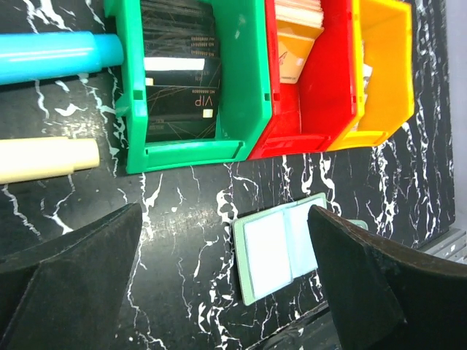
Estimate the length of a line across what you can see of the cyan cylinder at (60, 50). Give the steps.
True size ≈ 3.3 cm
Endpoints: (60, 32), (61, 76)
Size in pixels = √((61 - 60)² + (76 - 32)²) = 44 px
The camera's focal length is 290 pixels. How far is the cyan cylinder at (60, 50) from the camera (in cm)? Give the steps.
Distance = focal length · true size / size in pixels = 290 · 3.3 / 44 = 21.8 cm
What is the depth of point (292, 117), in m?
0.37
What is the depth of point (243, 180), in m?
0.34
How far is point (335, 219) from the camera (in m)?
0.12
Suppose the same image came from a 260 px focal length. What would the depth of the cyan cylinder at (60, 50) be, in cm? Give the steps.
Distance = focal length · true size / size in pixels = 260 · 3.3 / 44 = 19.5 cm
